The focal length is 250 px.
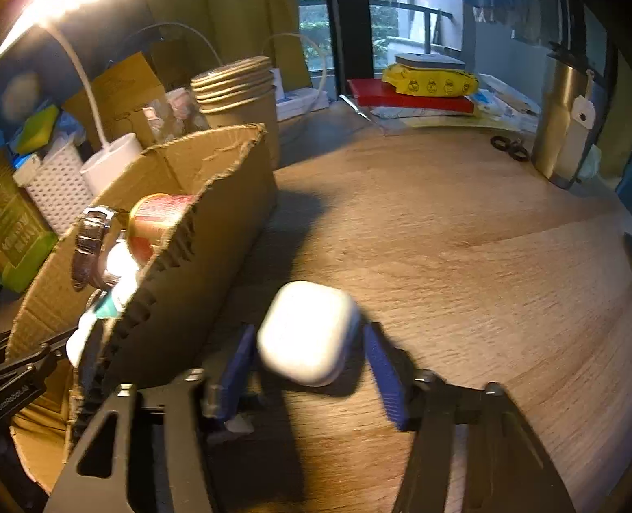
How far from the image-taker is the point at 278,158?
24.4 centimetres

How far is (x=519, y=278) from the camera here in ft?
0.436

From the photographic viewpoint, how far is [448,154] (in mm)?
232

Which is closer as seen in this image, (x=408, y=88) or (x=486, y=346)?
(x=486, y=346)

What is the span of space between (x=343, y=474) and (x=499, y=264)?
16.1cm

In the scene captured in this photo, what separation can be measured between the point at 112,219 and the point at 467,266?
8.75 inches

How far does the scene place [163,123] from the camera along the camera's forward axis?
7.37 inches

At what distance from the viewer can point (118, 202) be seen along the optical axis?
0.517 ft

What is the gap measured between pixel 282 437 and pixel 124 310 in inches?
3.62

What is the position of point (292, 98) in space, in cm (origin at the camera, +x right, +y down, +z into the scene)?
(-3.4, -24.0, 32.6)

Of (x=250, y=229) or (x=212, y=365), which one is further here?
(x=250, y=229)

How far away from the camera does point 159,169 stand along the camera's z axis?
0.621ft

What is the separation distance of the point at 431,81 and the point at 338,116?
0.476 feet

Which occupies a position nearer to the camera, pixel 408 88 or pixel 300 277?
pixel 300 277

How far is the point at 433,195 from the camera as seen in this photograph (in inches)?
7.56

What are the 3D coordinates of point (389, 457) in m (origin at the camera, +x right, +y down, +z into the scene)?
(0.036, 0.095, 0.086)

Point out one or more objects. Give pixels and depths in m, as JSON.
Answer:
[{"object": "torn brown cardboard box", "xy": [199, 255], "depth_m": 0.113}, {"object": "wooden bench", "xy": [454, 247], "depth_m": 0.157}]

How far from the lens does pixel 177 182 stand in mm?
211
